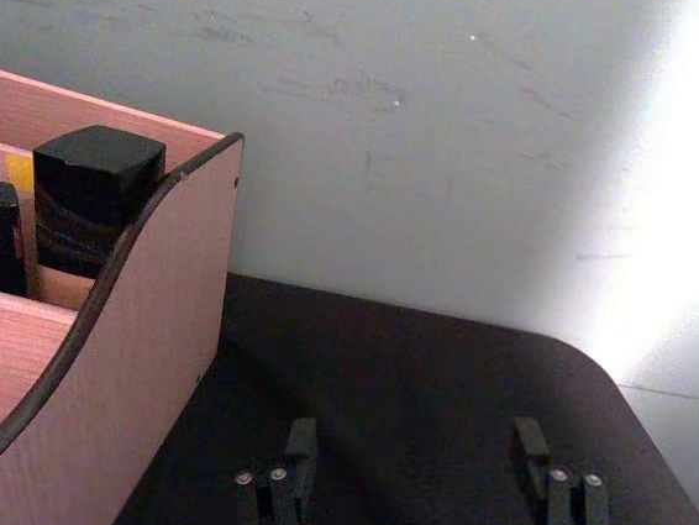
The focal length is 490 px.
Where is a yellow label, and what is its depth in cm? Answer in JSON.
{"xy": [20, 164], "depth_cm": 18.4}
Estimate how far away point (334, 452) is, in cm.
26.0
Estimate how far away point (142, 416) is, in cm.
19.9
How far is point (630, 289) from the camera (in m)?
0.412
